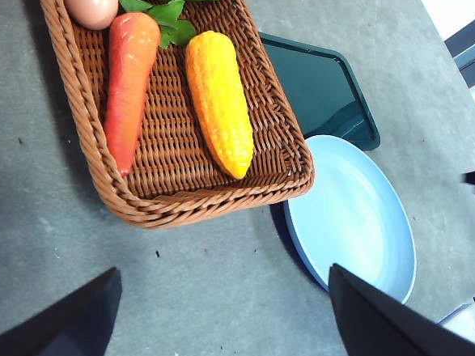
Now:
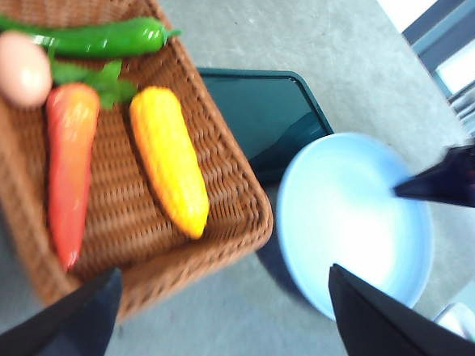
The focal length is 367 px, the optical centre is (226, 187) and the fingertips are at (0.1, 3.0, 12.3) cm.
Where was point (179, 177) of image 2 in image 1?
[229, 118]
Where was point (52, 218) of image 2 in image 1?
[108, 132]
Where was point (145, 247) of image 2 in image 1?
[187, 182]
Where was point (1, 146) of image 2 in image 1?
[71, 49]
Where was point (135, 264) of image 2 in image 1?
[177, 195]
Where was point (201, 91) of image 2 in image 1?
[257, 43]
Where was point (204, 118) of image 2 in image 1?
[256, 70]
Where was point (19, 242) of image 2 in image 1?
[82, 134]
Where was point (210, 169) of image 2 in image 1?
[257, 120]
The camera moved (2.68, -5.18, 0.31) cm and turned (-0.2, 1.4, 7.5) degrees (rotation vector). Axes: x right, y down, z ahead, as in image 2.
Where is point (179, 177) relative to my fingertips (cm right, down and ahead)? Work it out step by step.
Same point in image 1: (229, 118)
Lens distortion: small
Without the rotation = (229, 118) rotated by (0.2, -1.4, -7.5) degrees = (211, 117)
Disparity in y = 117 − 177 = -60 px
Pixels from centre = 117 − 187 = -70 px
Depth = (focal length × move down − pixels from centre × move ahead) / disparity = (367 × (-5.18) − (-70) × 0.31) / (-60) = (-1901.06 − (-21.7)) / (-60) = -1879.36 / (-60) = 31.3 cm
Right of the camera = (x − centre x) × depth / focal length = (179 − 226) × 31.3 / 367 = -4.0 cm
Down from the camera = (y − centre y) × depth / focal length = (177 − 187) × 31.3 / 367 = -0.9 cm
Offset = (right, down, depth) − fingertips = (-4.0, -0.9, 31.3) − (0.1, 3.0, 12.3) = (-4.1, -3.9, 19.0) cm
Between the fingers? no
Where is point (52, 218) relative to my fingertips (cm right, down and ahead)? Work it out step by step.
Same point in image 1: (108, 132)
Lens distortion: small
Without the rotation = (108, 132) rotated by (0.2, -1.4, -7.5) degrees = (92, 147)
Disparity in y = 147 − 218 = -71 px
Pixels from centre = 147 − 187 = -40 px
Depth = (focal length × move down − pixels from centre × move ahead) / disparity = (367 × (-5.18) − (-40) × 0.31) / (-71) = (-1901.06 − (-12.4)) / (-71) = -1888.66 / (-71) = 26.6 cm
Right of the camera = (x − centre x) × depth / focal length = (52 − 226) × 26.6 / 367 = -12.6 cm
Down from the camera = (y − centre y) × depth / focal length = (218 − 187) × 26.6 / 367 = 2.2 cm
Offset = (right, down, depth) − fingertips = (-12.6, 2.2, 26.6) − (0.1, 3.0, 12.3) = (-12.7, -0.8, 14.3) cm
Between the fingers? no
